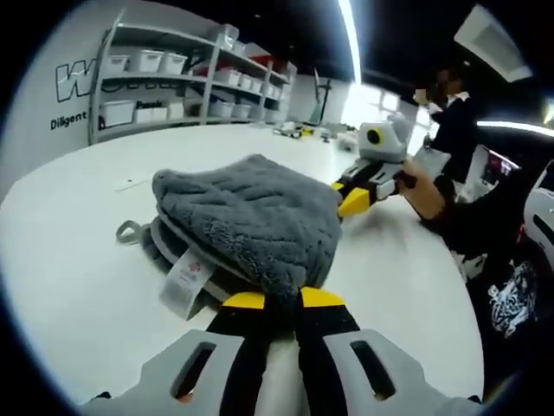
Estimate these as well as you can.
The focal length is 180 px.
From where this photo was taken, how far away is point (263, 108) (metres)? Roughly 3.538 metres.
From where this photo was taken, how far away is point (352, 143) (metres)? Roughly 1.095 metres.
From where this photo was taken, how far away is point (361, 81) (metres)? Roughly 4.309 metres.
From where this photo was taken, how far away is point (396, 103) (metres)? Roughly 4.179 metres.
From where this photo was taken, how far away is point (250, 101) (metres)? Roughly 3.630 metres.
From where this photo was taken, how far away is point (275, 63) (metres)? Roughly 3.730 metres.
